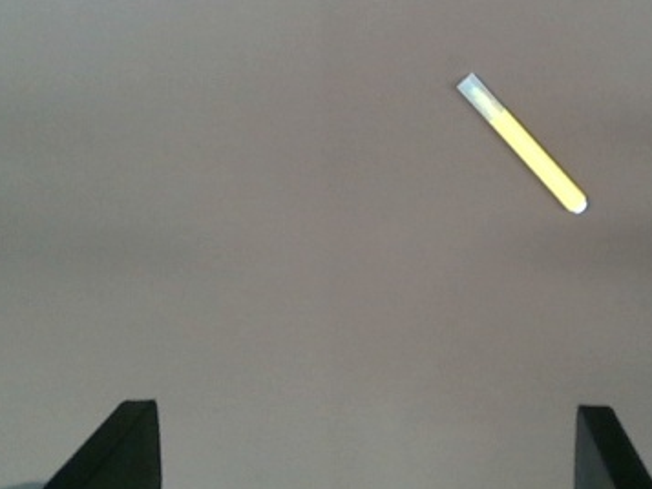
Q: Along the gripper's pointing direction, how far is the fingertip plane from the yellow pen located at (526, 150)?
A. 35.7 centimetres
B. 24.8 centimetres
A: A.
Q: I need to center on the yellow pen located at (526, 150). Shift left or right?
A. right
B. left
A: A.
